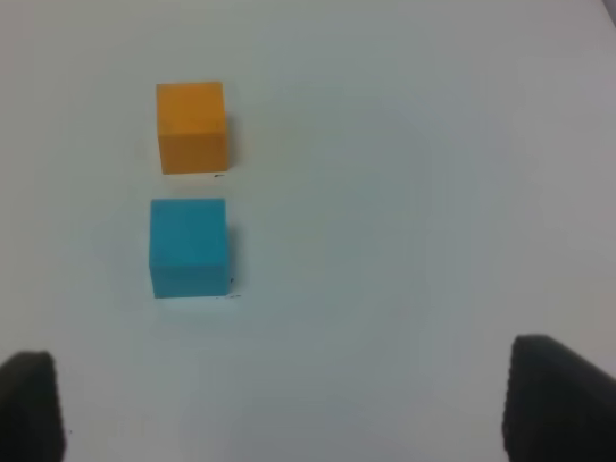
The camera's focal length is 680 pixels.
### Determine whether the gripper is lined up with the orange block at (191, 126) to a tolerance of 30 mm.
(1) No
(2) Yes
(1)

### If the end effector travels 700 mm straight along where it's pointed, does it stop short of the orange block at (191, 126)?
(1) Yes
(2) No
(2)

